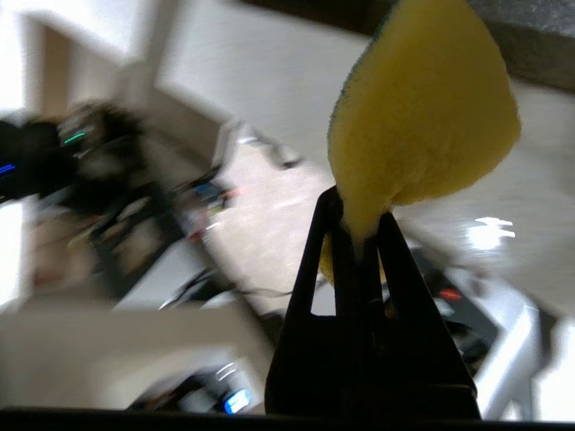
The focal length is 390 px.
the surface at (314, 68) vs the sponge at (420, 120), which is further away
the surface at (314, 68)
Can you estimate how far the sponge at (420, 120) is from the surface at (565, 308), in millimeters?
156 millimeters
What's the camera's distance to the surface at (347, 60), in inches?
11.7 inches
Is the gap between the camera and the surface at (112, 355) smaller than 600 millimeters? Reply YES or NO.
YES
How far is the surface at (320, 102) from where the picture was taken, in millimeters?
318 millimeters
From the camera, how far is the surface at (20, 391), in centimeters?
20.3 centimeters
